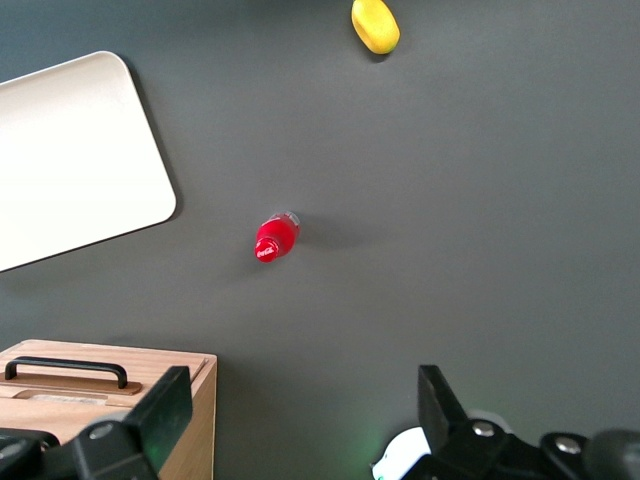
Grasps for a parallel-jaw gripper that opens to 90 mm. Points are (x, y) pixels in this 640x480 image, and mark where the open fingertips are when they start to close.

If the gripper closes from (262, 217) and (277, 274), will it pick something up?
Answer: Yes

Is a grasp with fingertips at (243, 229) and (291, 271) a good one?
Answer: Yes

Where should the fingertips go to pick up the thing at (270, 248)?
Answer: [[256, 230], [291, 256]]

